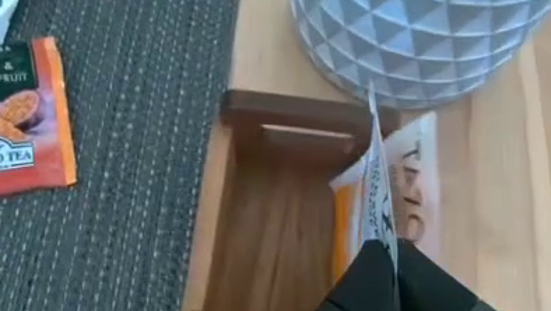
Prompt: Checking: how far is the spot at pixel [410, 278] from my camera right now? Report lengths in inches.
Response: About 3.1 inches.

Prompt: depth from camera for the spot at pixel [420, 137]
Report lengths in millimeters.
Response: About 145 millimeters.

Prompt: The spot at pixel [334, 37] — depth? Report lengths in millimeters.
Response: About 208 millimeters.

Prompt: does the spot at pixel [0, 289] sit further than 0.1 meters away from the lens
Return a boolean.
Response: True

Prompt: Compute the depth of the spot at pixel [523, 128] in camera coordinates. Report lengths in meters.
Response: About 0.239 meters.

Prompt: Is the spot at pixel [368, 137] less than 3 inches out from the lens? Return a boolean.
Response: False

